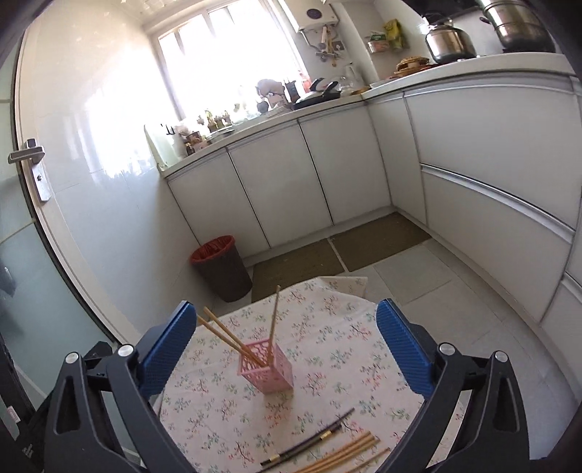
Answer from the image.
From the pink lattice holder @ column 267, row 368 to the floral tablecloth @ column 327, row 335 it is 186 millimetres.
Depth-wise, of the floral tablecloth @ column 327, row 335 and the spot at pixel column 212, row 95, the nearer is the floral tablecloth @ column 327, row 335.
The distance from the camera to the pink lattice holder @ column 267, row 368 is 340 millimetres.
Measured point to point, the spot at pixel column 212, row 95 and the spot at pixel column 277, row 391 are 1927 millimetres apart.
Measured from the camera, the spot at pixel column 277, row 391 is 384 millimetres away.
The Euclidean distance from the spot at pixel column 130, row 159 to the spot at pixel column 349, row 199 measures 1195 millimetres.
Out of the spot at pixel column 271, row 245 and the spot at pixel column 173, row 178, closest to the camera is the spot at pixel column 173, row 178.
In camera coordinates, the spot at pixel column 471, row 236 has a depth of 615 millimetres.
